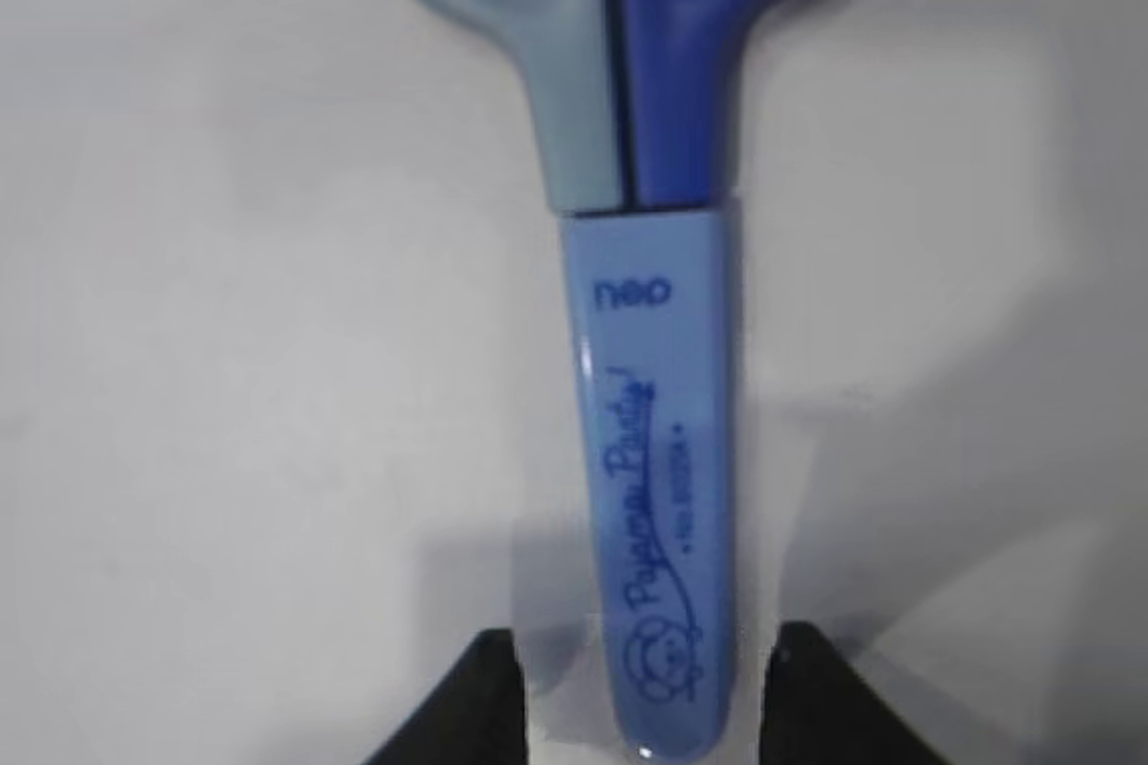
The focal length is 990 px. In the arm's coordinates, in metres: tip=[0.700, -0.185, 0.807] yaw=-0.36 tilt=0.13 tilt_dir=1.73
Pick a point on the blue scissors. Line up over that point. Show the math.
Blue scissors: pixel (650, 505)
Where the gripper would land: (641, 650)
Gap right in the picture ≈ 0.001 m
Gap up in the picture ≈ 0.019 m
Picture right, in the arm's axes = (cos(yaw), sin(yaw)) = (cos(-0.36), sin(-0.36)) = (0.936, -0.352)
Picture up, in the arm's axes = (-sin(yaw), cos(yaw)) = (0.352, 0.936)
Move = gap right * picture right + gap up * picture up = 0.001 * (0.936, -0.352) + 0.019 * (0.352, 0.936) = (0.008, 0.017) m
Target = tip + move = (0.700, -0.185) + (0.008, 0.017) = (0.708, -0.168) m
Distance to move = sqrt(0.008^2 + 0.017^2) = 0.019 m
Already lined up (within 0.02 m)? 0.019 < 0.02, so yes
